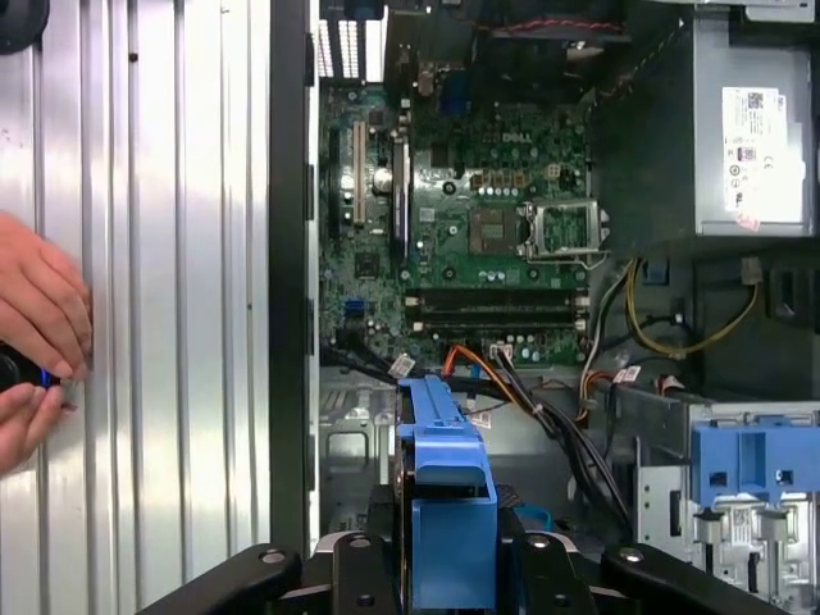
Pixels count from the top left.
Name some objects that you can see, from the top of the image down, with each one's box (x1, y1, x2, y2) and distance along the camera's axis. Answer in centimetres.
green computer motherboard: [319, 87, 600, 366], 44.6 cm
black cable bundle: [320, 346, 506, 401], 40.6 cm
black cable bundle: [497, 354, 633, 541], 36.7 cm
blue plastic drive bracket: [398, 377, 497, 610], 12.6 cm
blue plastic drive bracket: [691, 416, 820, 506], 30.4 cm

